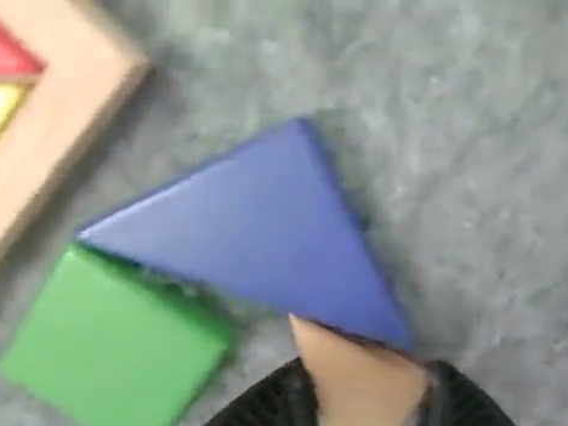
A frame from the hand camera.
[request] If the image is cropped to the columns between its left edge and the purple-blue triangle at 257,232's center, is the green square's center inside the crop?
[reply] Yes
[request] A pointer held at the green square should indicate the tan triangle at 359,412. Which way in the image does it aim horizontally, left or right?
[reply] Right
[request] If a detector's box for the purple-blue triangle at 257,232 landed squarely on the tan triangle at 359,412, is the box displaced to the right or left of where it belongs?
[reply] Right
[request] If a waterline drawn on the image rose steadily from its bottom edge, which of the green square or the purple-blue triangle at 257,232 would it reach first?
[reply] The green square
